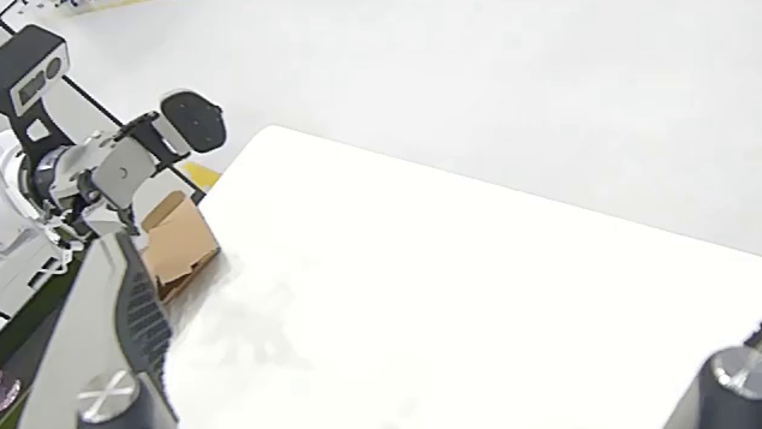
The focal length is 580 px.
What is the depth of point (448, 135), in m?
1.627
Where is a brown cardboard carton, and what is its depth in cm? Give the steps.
Position in the image: (183, 243)
Endpoints: (148, 214), (195, 273)
Size in the image = √((195 - 148)² + (273 - 214)²) = 75 px
Actual size ≈ 8.6 cm
Distance from the camera = focal length · actual size / size in the image = 580 · 8.6 / 75 = 66.5 cm
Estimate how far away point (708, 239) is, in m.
1.070
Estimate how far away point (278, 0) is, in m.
2.866
